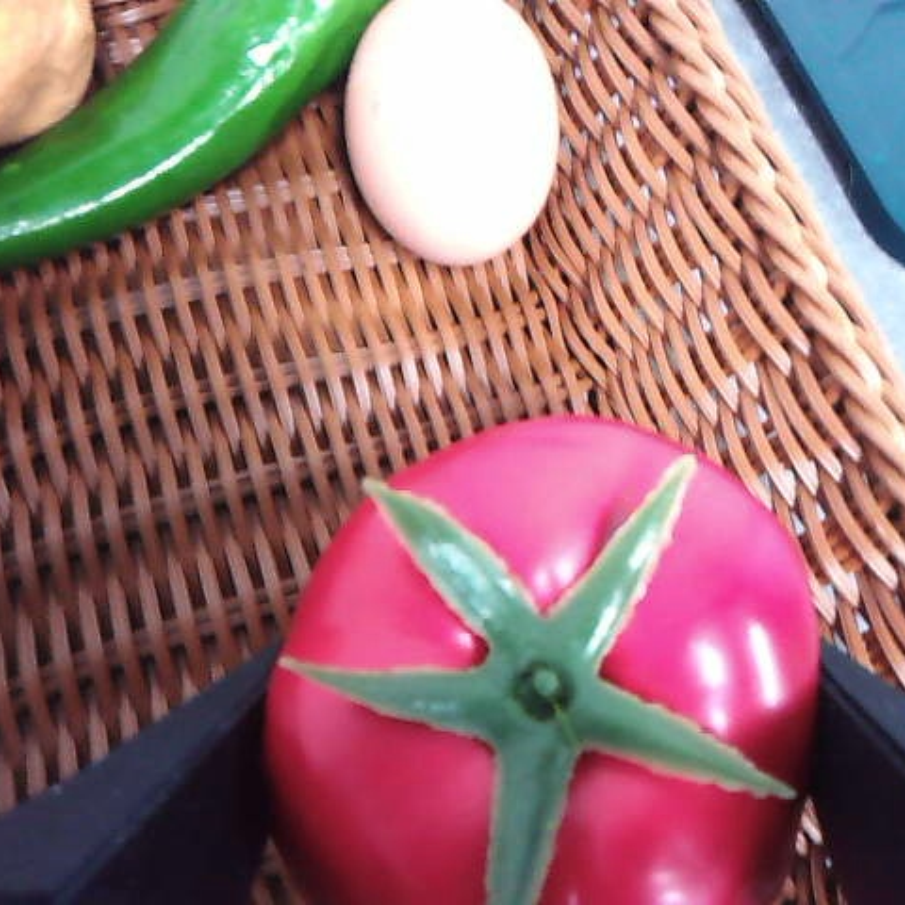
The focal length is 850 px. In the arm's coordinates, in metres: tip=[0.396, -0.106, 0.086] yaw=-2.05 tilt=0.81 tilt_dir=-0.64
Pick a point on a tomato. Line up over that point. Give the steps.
Tomato: pixel (551, 660)
Spot straight below the gripper: (553, 659)
Gap right in the picture ~ -0.007 m
Gap up in the picture ~ -0.009 m
Picture right, in the arm's axes = (cos(yaw), sin(yaw)) = (cos(-2.05), sin(-2.05)) = (-0.461, -0.887)
Picture up, in the arm's axes = (-sin(yaw), cos(yaw)) = (0.887, -0.461)
Move = gap right * picture right + gap up * picture up = -0.007 * (-0.461, -0.887) + (-0.009) * (0.887, -0.461) = (-0.005, 0.010) m
New position = tip + move = (0.396, -0.106) + (-0.005, 0.010) = (0.391, -0.096) m
Length of the move = sqrt((-0.005)**2 + 0.010**2) = 0.011 m
Lined up to begin with (within 0.02 m)? 0.011 < 0.02, so yes
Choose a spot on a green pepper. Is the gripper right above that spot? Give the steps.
Green pepper: pixel (138, 132)
Spot straight below the gripper: (553, 659)
Gap right in the picture ~ -0.078 m
Gap up in the picture ~ 0.103 m
Picture right, in the arm's axes = (cos(yaw), sin(yaw)) = (cos(-2.05), sin(-2.05)) = (-0.461, -0.887)
Picture up, in the arm's axes = (-sin(yaw), cos(yaw)) = (0.887, -0.461)
Move = gap right * picture right + gap up * picture up = -0.078 * (-0.461, -0.887) + 0.103 * (0.887, -0.461) = (0.127, 0.022) m
New position = tip + move = (0.396, -0.106) + (0.127, 0.022) = (0.523, -0.084) m
Length of the move = sqrt(0.127**2 + 0.022**2) = 0.129 m
Lined up (within 0.02 m)? 0.129 >= 0.02, so no
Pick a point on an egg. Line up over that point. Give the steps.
Egg: pixel (453, 123)
Spot straight below the gripper: (553, 659)
Gap right in the picture ~ -0.018 m
Gap up in the picture ~ 0.101 m
Picture right, in the arm's axes = (cos(yaw), sin(yaw)) = (cos(-2.05), sin(-2.05)) = (-0.461, -0.887)
Picture up, in the arm's axes = (-sin(yaw), cos(yaw)) = (0.887, -0.461)
Move = gap right * picture right + gap up * picture up = -0.018 * (-0.461, -0.887) + 0.101 * (0.887, -0.461) = (0.098, -0.031) m
New position = tip + move = (0.396, -0.106) + (0.098, -0.031) = (0.494, -0.137) m
Length of the move = sqrt(0.098**2 + (-0.031)**2) = 0.103 m
Lined up to begin with (within 0.02 m)? 0.103 >= 0.02, so no
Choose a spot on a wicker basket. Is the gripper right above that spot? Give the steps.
Wicker basket: pixel (157, 491)
Spot straight below the gripper: (553, 659)
Gap right in the picture ~ -0.072 m
Gap up in the picture ~ 0.040 m
Picture right, in the arm's axes = (cos(yaw), sin(yaw)) = (cos(-2.05), sin(-2.05)) = (-0.461, -0.887)
Picture up, in the arm's axes = (-sin(yaw), cos(yaw)) = (0.887, -0.461)
Move = gap right * picture right + gap up * picture up = -0.072 * (-0.461, -0.887) + 0.040 * (0.887, -0.461) = (0.069, 0.045) m
New position = tip + move = (0.396, -0.106) + (0.069, 0.045) = (0.465, -0.061) m
Length of the move = sqrt(0.069**2 + 0.045**2) = 0.082 m
Lined up (within 0.02 m)? 0.082 >= 0.02, so no
